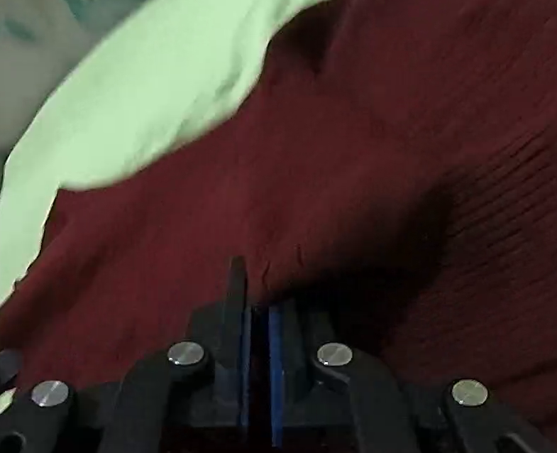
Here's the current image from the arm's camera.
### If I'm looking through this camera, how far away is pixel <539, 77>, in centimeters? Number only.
12.9

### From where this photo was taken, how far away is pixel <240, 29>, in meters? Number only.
0.294

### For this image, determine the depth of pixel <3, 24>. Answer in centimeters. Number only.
40.6

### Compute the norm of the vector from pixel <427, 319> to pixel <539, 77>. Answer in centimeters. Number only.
9.2

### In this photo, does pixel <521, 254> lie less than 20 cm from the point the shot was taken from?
Yes.

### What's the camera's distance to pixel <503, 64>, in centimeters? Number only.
14.0

